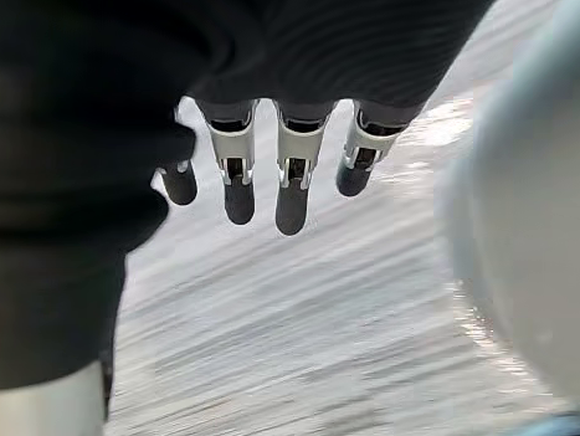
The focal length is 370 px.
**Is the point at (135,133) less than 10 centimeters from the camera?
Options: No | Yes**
Yes

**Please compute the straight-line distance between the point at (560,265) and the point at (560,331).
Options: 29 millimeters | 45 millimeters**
29 millimeters

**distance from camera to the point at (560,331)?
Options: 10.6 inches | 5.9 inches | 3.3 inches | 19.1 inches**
5.9 inches

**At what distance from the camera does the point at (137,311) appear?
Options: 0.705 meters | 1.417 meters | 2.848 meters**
0.705 meters

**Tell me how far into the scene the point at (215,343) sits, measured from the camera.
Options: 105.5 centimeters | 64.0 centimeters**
64.0 centimeters

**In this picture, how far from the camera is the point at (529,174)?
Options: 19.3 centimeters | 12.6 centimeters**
19.3 centimeters

